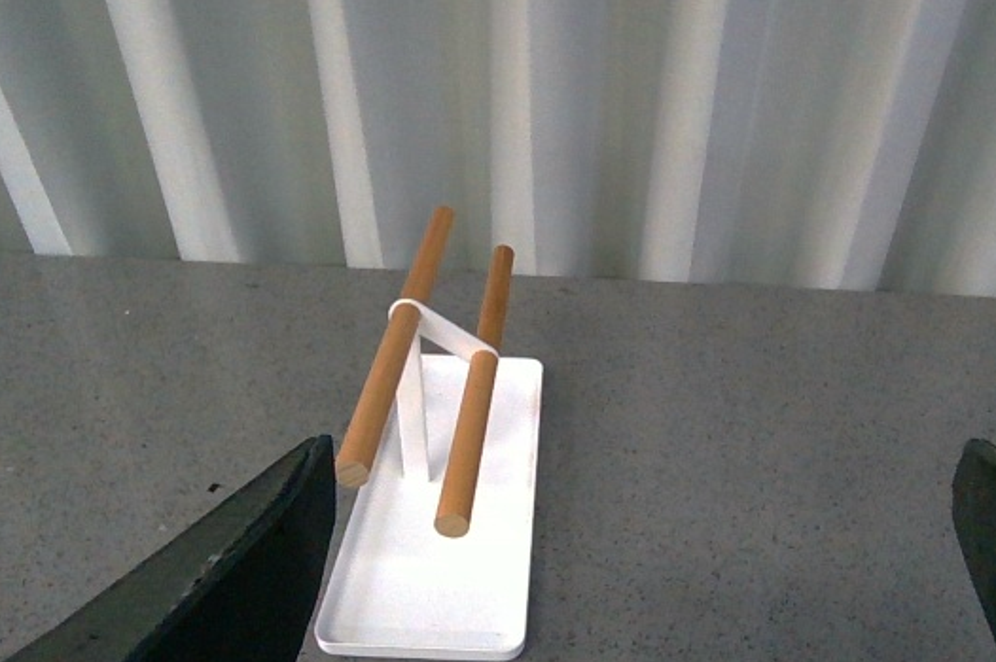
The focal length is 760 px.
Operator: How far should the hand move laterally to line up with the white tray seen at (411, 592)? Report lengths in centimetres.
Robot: Looks like 9.5 centimetres to the left.
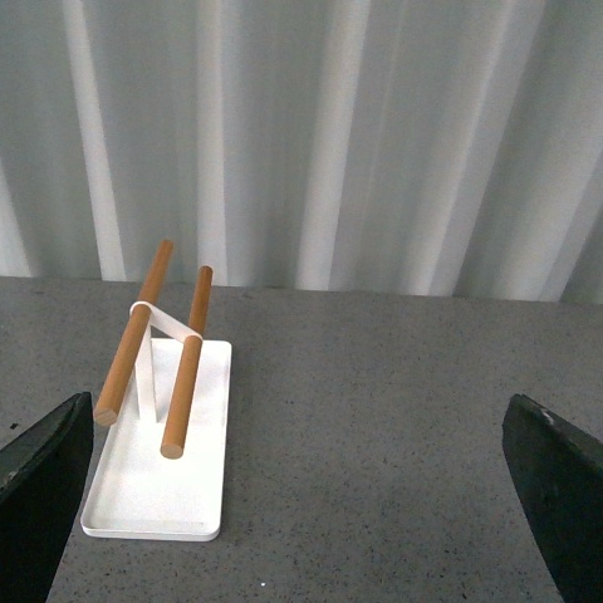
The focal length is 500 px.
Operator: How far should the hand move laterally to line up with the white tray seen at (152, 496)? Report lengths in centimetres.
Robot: Looks like 8.8 centimetres to the left.
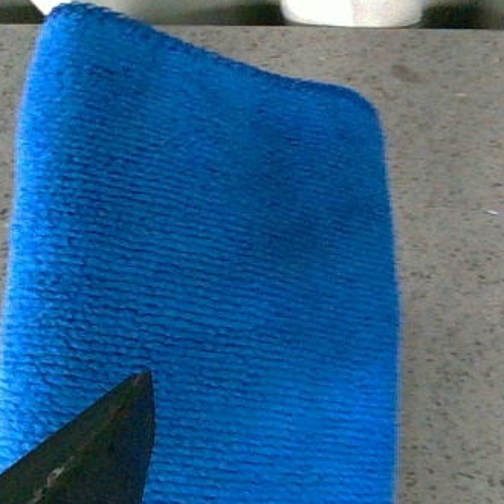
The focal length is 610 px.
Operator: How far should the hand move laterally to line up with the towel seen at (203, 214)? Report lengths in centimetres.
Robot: Looks like 4.5 centimetres to the left.
